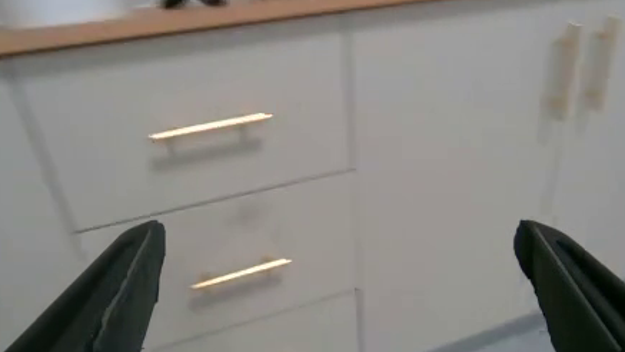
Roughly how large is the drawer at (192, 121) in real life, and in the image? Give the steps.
Actual span: about 38.2 cm
Edges: (44, 144), (345, 98)
Span in pixels = sqrt((345 - 44)^2 + (144 - 98)^2) = 304 px
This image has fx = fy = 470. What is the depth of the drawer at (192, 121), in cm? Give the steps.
Distance from the camera = focal length * actual span / span in pixels = 470 * 38.2 / 304 = 59.1 cm
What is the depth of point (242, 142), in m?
0.62
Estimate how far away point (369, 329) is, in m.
0.85
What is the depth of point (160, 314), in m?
0.69
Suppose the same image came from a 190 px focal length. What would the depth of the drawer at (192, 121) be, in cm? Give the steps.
Distance from the camera = focal length * actual span / span in pixels = 190 * 38.2 / 304 = 23.9 cm
